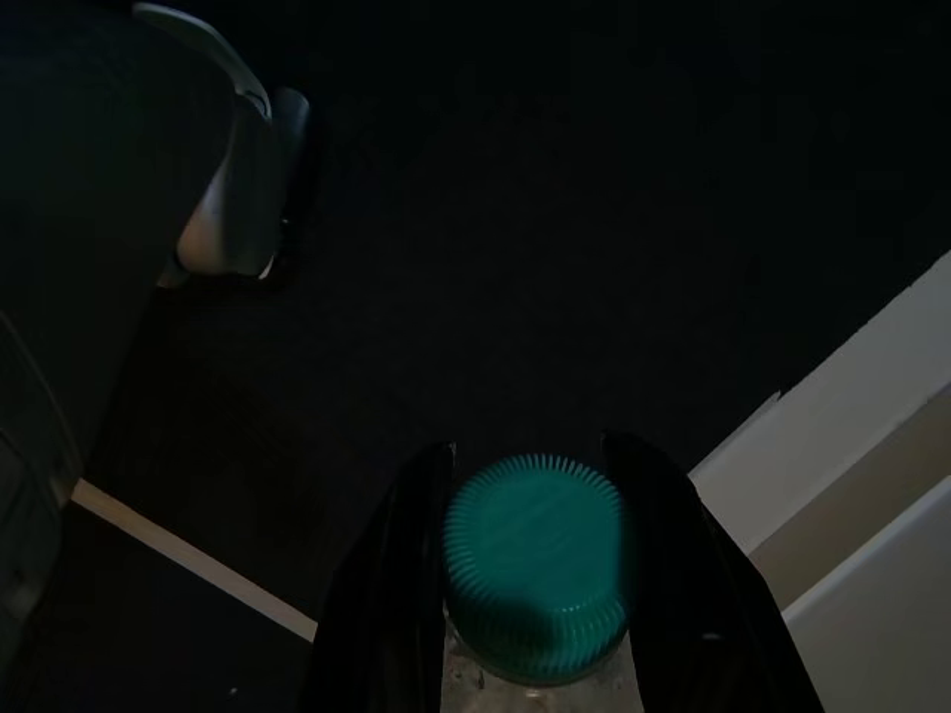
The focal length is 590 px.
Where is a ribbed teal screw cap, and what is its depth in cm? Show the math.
Location: (540, 545)
Opposite edges: (539, 456), (539, 684)
Size in the image = 684 − 456 = 228 px
Physical size ≈ 3.0 cm
Distance = focal length × physical size ÷ size in the image = 590 × 3.0 ÷ 228 = 7.8 cm
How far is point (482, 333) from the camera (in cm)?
56.9
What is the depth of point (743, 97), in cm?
51.9
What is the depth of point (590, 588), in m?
0.077
